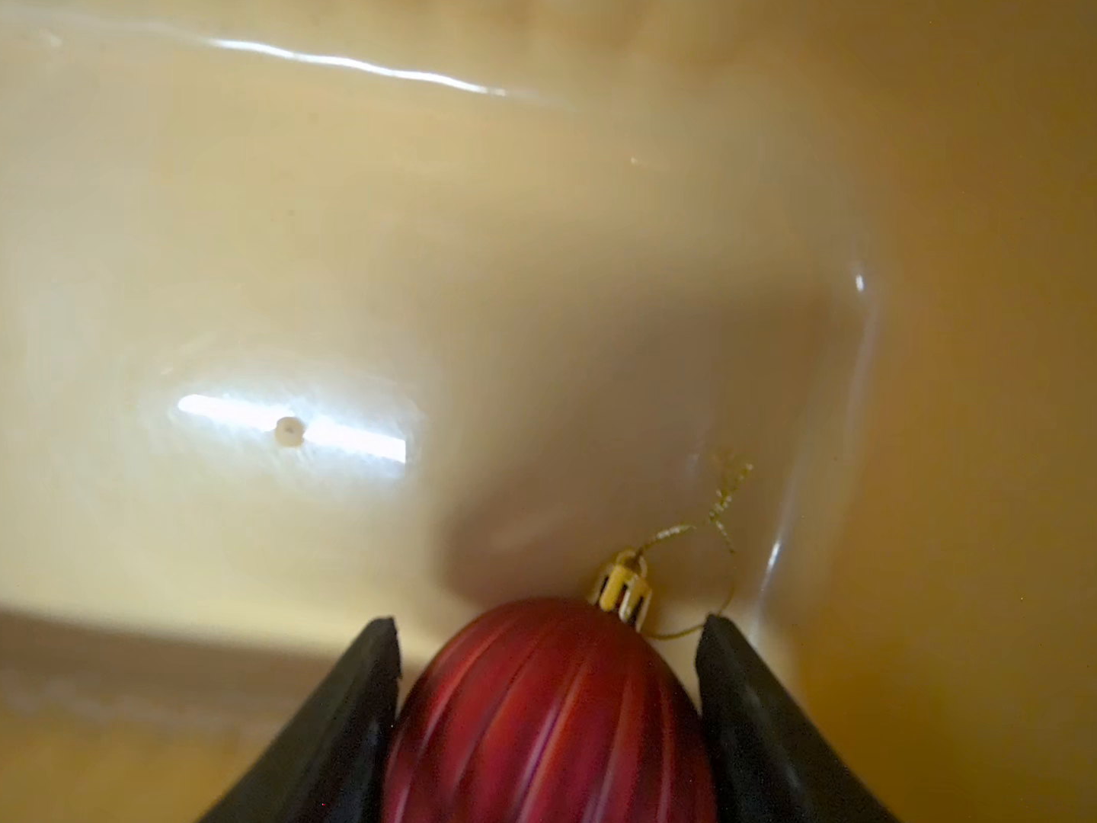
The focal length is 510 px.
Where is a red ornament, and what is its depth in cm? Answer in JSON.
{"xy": [551, 725], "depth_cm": 6.9}
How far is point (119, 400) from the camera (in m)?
0.10
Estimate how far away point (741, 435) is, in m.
0.11
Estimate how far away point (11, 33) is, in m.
0.09
